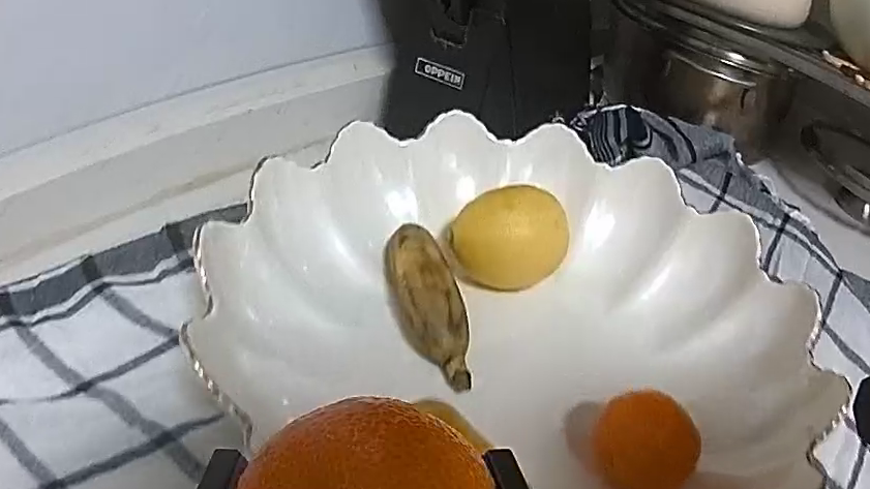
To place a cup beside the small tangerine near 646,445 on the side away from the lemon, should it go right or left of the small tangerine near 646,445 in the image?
right
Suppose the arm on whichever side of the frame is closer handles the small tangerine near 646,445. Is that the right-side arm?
yes
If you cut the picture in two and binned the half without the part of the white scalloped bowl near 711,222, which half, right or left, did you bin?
left
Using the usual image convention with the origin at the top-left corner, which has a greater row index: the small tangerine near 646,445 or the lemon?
the small tangerine
